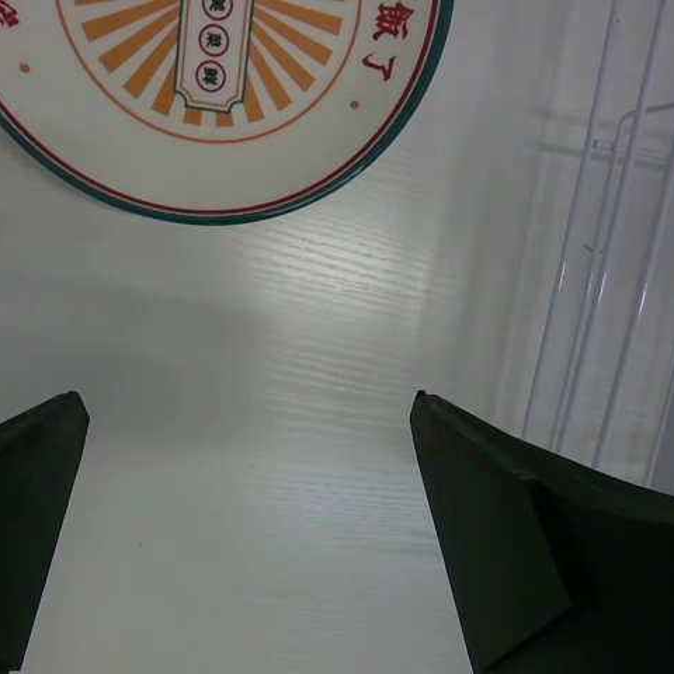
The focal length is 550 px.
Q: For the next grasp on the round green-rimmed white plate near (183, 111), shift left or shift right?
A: left
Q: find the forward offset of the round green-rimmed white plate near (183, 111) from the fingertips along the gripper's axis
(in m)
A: about 0.138 meters
